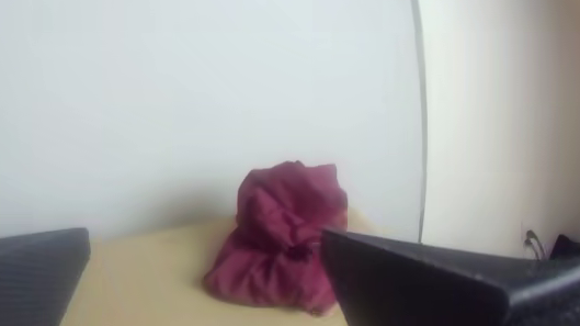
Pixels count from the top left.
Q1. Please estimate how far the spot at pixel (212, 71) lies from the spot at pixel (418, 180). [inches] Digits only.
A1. 22.6

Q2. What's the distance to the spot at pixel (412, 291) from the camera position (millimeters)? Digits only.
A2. 70

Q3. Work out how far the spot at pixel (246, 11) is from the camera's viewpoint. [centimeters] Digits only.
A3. 65.8

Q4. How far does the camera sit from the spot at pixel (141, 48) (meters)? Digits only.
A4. 0.618

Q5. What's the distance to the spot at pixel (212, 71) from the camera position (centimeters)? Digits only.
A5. 67.4

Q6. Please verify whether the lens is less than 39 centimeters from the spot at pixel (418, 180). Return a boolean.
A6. false

